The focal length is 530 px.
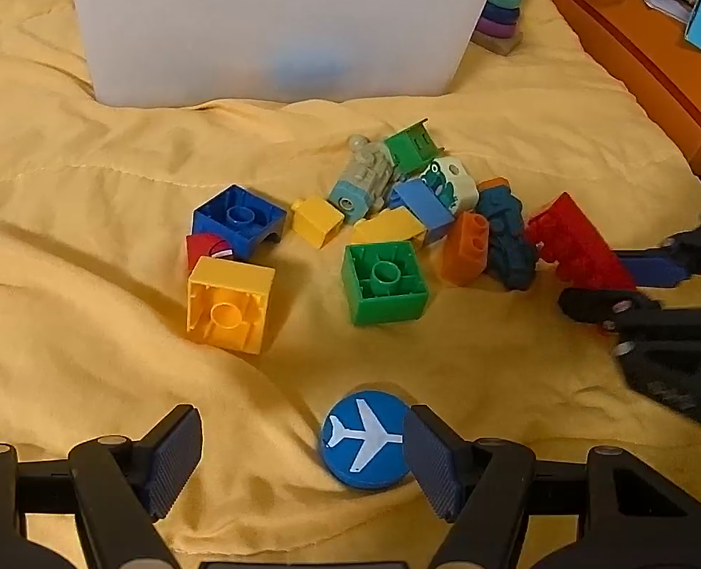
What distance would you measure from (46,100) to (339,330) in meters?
0.237

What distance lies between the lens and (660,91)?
39.4 cm

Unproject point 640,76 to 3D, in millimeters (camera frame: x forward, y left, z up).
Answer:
(412, -271, 191)

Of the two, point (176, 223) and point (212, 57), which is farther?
point (212, 57)

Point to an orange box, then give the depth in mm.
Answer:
(650, 55), 397 mm

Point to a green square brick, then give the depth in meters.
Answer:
(383, 284), 0.224 meters

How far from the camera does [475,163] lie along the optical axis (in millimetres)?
309

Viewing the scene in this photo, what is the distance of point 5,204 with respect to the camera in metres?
0.234

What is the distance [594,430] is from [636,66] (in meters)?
0.372

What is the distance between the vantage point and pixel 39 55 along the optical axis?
12.11 inches

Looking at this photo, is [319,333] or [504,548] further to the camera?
[319,333]

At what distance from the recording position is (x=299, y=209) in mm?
248

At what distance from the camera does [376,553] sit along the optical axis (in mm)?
172

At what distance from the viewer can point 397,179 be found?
0.918 ft

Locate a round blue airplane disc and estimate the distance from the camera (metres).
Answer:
(364,440), 0.191 metres

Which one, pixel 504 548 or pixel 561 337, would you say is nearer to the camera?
pixel 504 548

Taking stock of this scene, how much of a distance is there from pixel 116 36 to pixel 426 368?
0.236m

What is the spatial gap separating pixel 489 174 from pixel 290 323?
6.20 inches

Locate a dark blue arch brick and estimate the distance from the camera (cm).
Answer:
(239, 218), 23.9 cm

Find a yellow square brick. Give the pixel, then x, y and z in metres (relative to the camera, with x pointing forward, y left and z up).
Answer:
(228, 305), at (0.199, 0.046, -0.008)

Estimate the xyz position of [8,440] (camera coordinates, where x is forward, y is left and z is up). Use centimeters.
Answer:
(16.6, 12.9, -6.0)

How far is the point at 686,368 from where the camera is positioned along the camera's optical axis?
0.529ft
